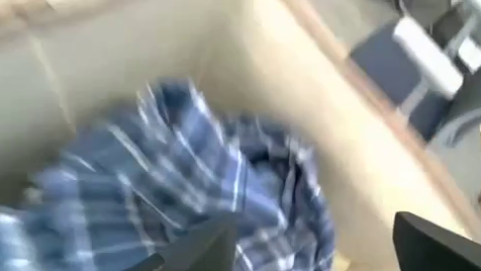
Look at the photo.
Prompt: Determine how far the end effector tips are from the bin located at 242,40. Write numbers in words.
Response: twenty centimetres

